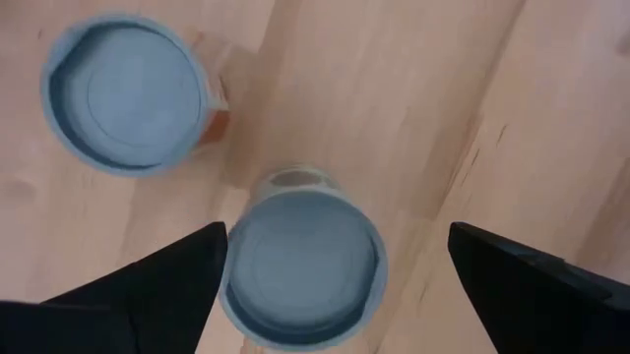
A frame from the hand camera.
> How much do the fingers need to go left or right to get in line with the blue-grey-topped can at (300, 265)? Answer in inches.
0.6 inches to the left
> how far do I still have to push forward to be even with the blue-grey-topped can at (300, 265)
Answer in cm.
1.0 centimeters
